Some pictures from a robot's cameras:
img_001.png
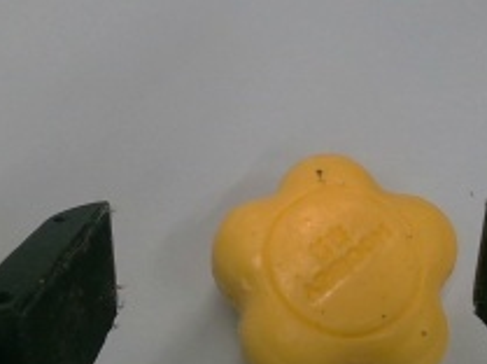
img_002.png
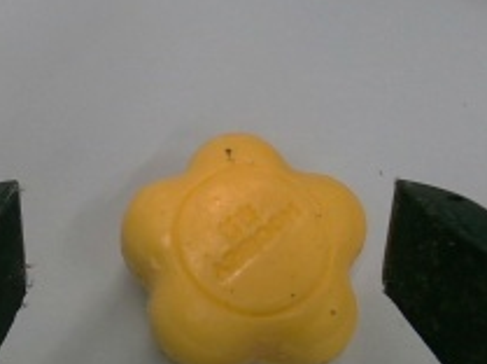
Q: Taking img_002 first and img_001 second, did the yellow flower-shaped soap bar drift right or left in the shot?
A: Right
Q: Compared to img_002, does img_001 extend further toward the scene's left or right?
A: Left
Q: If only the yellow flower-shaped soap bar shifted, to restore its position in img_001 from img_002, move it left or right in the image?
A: Right
